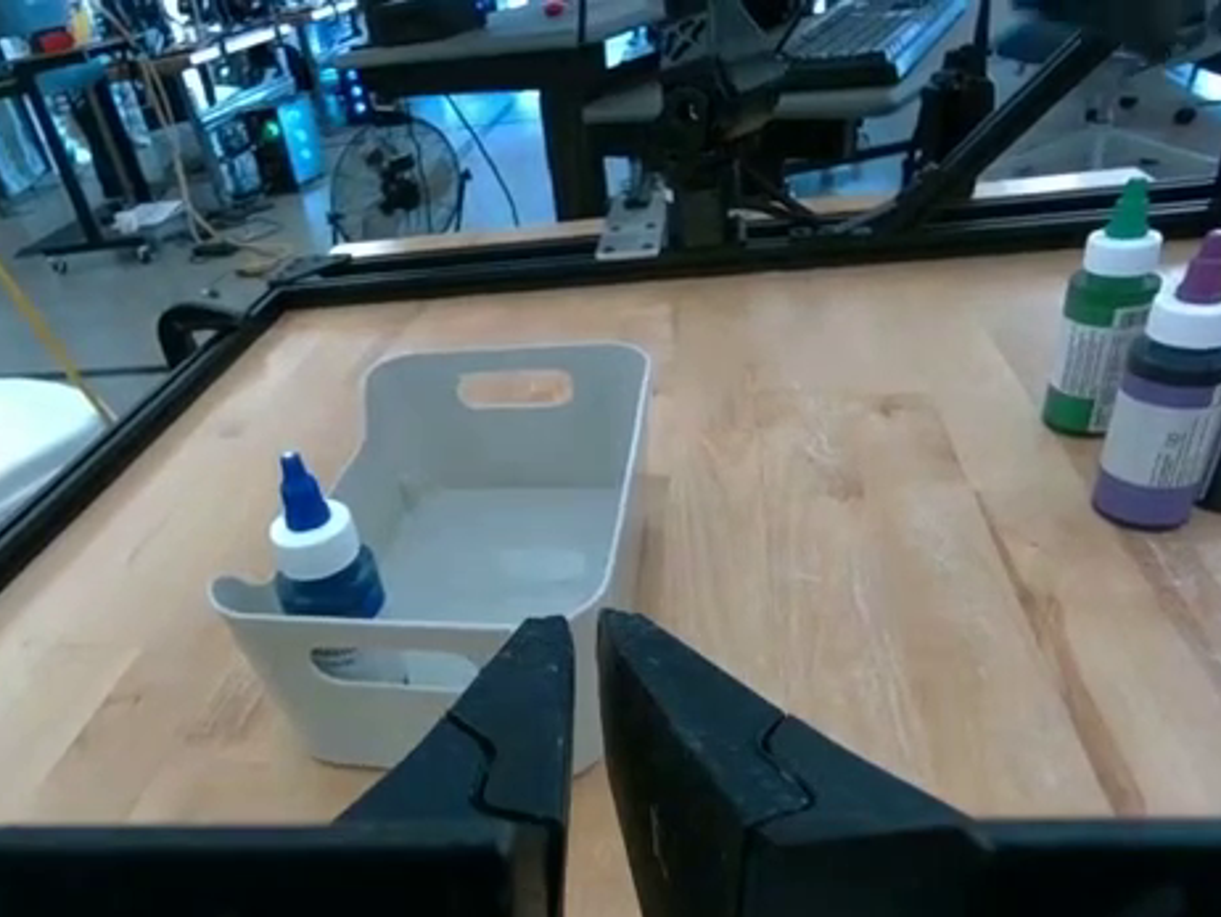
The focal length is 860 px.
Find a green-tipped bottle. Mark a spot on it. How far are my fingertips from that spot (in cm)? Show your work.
Where the fingertips would meet: at (575, 636), depth ≈ 11.0 cm
Green-tipped bottle: at (1108, 294), depth ≈ 38.1 cm
Ahead = object depth − fingertip depth = 38.1 − 11.0 = 27.1 cm
Right of the fingertips ≈ 26.5 cm
Down from the fingertips ≈ -10.5 cm
Total distance = √(ahead² + right² + down²) = √(27.1² + 26.5² + (-10.5)²) = 39.3 cm
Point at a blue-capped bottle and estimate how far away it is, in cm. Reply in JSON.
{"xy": [326, 566], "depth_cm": 27.7}
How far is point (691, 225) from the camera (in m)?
0.693
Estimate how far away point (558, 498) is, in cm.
45.8
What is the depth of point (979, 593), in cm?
35.1
